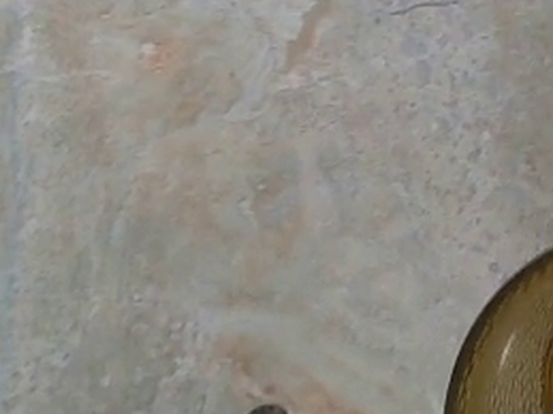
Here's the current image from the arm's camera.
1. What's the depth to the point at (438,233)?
22.3 cm
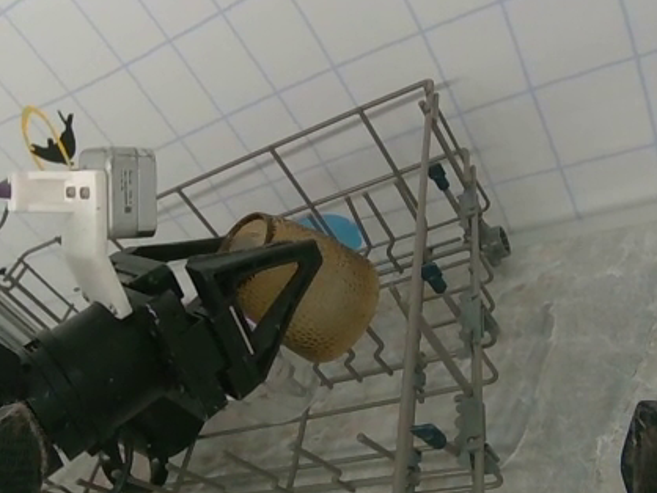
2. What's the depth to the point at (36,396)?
26.0 cm
